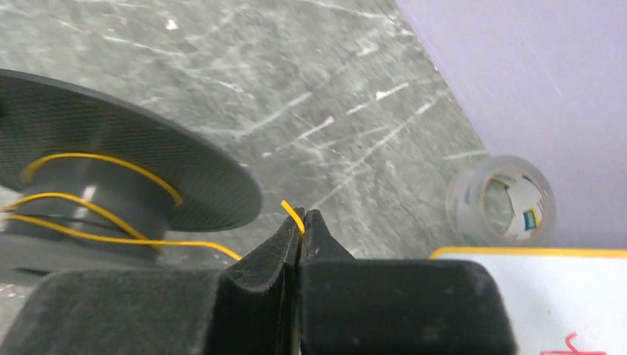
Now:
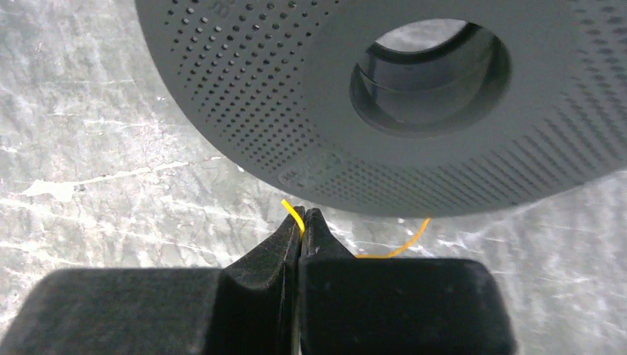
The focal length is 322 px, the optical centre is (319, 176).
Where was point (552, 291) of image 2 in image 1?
hidden
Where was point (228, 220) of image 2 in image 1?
hidden
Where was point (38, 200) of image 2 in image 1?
out of view
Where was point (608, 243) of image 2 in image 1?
[363, 221]
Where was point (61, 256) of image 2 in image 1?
out of view
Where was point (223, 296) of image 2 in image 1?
on the gripper
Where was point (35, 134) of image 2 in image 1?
out of view
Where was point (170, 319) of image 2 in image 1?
on the gripper
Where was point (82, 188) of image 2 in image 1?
out of view
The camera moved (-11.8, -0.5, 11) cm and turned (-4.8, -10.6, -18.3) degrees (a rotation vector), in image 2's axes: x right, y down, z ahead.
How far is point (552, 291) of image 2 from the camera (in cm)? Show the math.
Same point in image 1: hidden, so can't triangulate
Estimated depth: about 23.5 cm
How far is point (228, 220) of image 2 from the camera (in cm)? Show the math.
Same point in image 1: hidden, so can't triangulate
Estimated depth: about 22.7 cm
